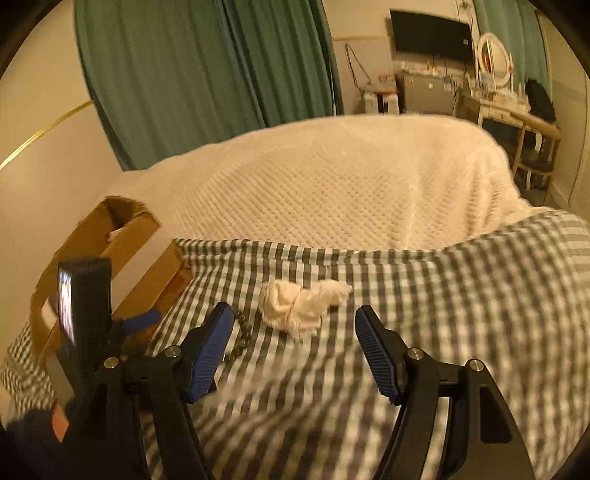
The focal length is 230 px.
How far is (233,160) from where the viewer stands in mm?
447

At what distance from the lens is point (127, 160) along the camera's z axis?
2.773 ft

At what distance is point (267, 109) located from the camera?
1.947 meters

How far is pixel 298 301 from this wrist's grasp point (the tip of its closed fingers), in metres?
0.096

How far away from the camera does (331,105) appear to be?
5.829 feet

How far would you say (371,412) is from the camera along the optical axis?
135mm

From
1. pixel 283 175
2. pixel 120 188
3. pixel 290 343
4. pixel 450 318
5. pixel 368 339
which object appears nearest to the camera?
pixel 368 339

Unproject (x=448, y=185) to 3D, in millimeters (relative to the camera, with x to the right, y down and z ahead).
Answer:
(247, -101, 297)

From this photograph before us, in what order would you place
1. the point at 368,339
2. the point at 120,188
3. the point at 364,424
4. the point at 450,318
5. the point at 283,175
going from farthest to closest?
the point at 120,188 > the point at 283,175 > the point at 450,318 > the point at 364,424 > the point at 368,339

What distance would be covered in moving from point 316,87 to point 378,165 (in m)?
1.890

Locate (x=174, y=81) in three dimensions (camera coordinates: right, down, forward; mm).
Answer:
(-775, -1073, 1020)

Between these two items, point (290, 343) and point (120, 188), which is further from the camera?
point (120, 188)

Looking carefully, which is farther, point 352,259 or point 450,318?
point 352,259

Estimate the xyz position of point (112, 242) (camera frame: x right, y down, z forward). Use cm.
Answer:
(-20.8, -0.6, 19.8)

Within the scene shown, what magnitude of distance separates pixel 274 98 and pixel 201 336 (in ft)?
7.610

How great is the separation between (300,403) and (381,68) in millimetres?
2134

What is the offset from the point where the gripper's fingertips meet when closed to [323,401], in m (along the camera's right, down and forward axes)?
(0.024, 0.098, 0.037)

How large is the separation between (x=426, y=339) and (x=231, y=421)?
19.5 centimetres

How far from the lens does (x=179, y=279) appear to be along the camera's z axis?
0.304m

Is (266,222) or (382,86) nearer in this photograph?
(266,222)

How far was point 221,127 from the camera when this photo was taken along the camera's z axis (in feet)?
5.093

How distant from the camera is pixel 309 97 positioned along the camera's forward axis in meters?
1.779

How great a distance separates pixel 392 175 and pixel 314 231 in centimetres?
15.9

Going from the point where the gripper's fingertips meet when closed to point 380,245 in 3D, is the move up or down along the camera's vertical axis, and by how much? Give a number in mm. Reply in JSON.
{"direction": "up", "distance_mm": 39}

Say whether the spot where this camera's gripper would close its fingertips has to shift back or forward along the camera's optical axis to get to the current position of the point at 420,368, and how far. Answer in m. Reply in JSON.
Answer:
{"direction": "back", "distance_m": 0.065}

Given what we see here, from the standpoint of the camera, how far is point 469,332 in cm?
14.3

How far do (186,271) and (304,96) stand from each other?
2.078 meters
